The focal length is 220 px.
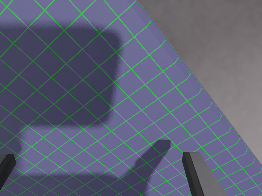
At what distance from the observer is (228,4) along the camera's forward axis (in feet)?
2.366

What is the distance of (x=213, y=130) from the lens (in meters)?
0.097

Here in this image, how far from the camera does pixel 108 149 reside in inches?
4.01

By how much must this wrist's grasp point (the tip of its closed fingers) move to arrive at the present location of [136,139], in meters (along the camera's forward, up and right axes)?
(0.018, 0.003, 0.014)

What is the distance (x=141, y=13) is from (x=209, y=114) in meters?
0.050

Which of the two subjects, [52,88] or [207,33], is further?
[207,33]

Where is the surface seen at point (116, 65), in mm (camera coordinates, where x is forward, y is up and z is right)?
(82, 12, -5)

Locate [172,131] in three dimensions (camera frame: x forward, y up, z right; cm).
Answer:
(9.7, -1.5, 1.8)

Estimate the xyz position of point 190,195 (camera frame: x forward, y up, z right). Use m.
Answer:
(0.119, -0.053, 0.032)

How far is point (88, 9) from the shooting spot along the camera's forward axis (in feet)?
0.235

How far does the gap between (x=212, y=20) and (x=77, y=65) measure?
0.769 meters

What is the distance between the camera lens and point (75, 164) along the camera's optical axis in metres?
0.107

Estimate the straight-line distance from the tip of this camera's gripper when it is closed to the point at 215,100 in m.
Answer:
0.895

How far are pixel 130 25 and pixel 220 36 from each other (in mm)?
789

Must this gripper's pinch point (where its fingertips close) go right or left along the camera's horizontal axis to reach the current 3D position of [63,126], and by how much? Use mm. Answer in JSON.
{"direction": "left", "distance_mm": 17}

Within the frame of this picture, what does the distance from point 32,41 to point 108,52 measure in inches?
1.05

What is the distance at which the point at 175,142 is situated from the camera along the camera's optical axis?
10.0 cm

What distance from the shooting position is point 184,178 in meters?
0.113

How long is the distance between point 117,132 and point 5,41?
56 mm

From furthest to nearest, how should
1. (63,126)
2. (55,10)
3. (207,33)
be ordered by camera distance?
(207,33) → (63,126) → (55,10)

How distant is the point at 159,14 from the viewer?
2.405 feet

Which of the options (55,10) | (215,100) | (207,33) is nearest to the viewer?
(55,10)

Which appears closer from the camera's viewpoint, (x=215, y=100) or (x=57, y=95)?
(x=57, y=95)

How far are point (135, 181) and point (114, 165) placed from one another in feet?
0.052

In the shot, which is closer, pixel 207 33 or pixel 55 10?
pixel 55 10

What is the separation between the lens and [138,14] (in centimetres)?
7.3
